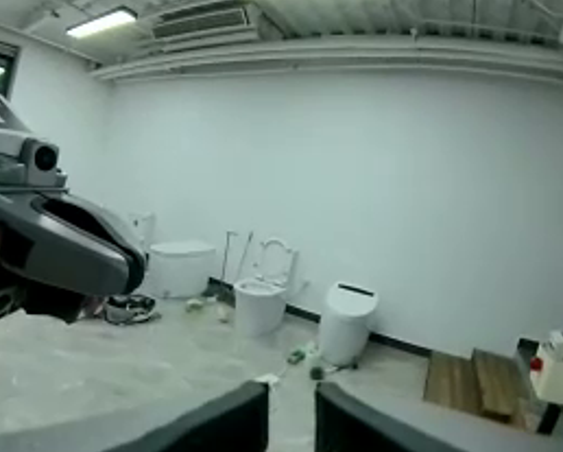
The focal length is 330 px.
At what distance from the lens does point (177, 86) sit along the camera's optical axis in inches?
159.50

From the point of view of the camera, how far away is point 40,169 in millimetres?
207

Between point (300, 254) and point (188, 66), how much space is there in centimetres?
276.9

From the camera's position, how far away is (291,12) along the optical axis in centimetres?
278.5

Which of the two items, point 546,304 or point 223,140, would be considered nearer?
point 546,304

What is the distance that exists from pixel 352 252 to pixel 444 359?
1.23 metres

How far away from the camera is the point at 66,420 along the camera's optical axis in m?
1.26

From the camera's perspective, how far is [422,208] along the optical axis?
2.70m

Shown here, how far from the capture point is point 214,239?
12.178 feet

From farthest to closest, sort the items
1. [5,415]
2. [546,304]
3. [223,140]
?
1. [223,140]
2. [546,304]
3. [5,415]

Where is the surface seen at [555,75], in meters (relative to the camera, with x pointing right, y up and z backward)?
(2.232, 1.229, -2.086)

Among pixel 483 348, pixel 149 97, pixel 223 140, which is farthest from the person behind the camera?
pixel 149 97

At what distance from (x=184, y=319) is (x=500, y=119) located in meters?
3.17

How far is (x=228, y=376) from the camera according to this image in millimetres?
1979

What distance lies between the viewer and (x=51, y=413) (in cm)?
126.9

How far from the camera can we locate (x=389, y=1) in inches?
91.16

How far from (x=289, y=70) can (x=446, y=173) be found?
1873mm

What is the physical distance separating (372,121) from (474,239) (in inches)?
54.37

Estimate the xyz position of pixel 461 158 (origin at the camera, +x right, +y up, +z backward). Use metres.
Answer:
(1.520, 0.571, -2.554)

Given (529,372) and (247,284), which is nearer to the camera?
(529,372)

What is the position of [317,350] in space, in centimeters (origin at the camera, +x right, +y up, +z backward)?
(27.5, -95.8, -244.4)

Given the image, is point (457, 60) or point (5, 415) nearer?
point (5, 415)

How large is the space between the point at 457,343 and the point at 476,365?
0.40 meters
